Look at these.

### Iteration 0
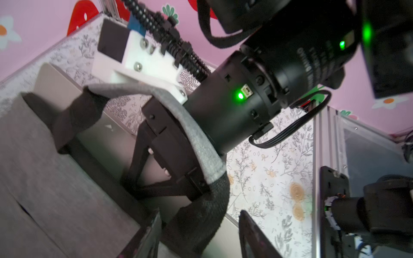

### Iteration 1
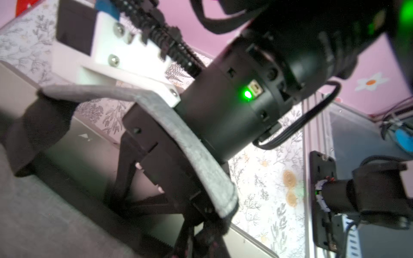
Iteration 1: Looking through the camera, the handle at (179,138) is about 75 mm away.
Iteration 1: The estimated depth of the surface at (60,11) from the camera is 83 mm.
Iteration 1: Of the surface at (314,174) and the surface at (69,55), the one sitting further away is the surface at (314,174).
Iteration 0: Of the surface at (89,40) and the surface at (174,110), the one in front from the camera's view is the surface at (174,110).
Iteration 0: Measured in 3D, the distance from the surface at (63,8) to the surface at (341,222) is 774 mm.
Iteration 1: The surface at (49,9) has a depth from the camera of 321 mm.
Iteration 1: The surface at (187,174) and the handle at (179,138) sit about 21 mm from each other.
